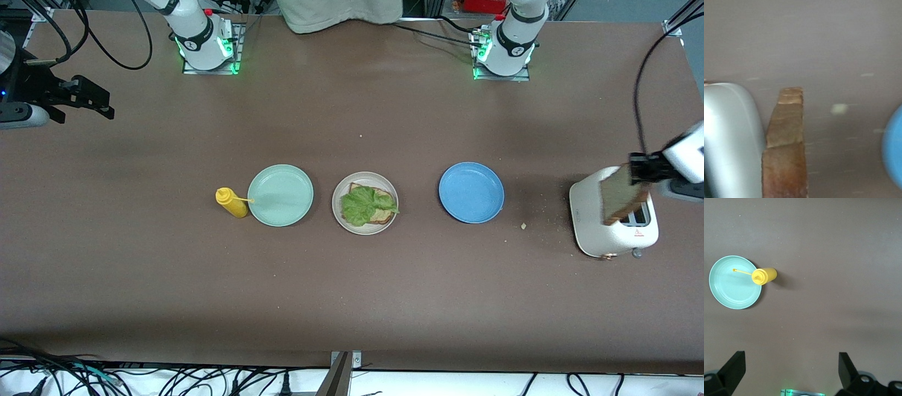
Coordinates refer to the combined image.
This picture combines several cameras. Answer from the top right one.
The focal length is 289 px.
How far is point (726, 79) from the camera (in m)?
0.50
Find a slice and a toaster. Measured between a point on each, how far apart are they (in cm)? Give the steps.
Slice: pixel (786, 170), depth ≈ 12.1 cm
Toaster: pixel (735, 153), depth ≈ 37.3 cm
Offset across the image ≈ 8.8 cm
Depth offset = 37.3 − 12.1 = 25.2 cm
Straight-line distance = √(offset across the image² + depth offset²) = √(8.8² + 25.2²) = 26.7 cm
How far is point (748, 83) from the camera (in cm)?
50.1
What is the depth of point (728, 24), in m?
0.49
